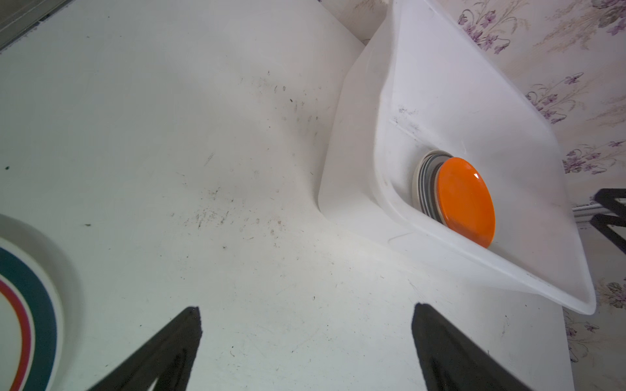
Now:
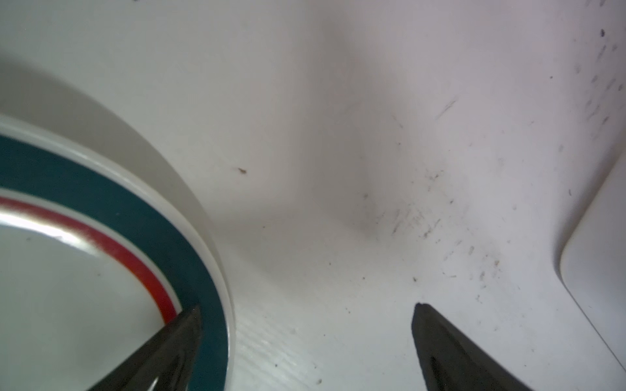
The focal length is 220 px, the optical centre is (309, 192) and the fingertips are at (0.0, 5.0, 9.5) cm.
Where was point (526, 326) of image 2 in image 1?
[319, 251]
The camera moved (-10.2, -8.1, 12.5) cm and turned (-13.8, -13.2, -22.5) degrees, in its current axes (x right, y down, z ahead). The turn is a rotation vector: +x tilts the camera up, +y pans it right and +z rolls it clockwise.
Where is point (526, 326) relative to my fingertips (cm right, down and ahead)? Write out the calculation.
Match in image 1: (319, 251)
Lens distortion: small
Without the rotation = (319, 251) rotated by (13.8, 13.2, 22.5) degrees = (356, 208)
Parallax in x = 356 - 526 = -170 px
Pixels from centre = 356 - 309 = 47 px
Depth = (focal length * move right - pixels from centre * move ahead) / parallax = (220 * (-10.2) - 47 * 12.5) / (-170) = (-2244 - 587.5) / (-170) = -2831.5 / (-170) = 16.7 cm
Right of the camera: about 16.6 cm
Down from the camera: about 9.6 cm
Offset = (right, down, depth) - fingertips = (16.6, 9.6, 16.7) - (0.0, 5.0, 9.5) = (16.6, 4.6, 7.2) cm
Would closing now pinch that exact spot? no
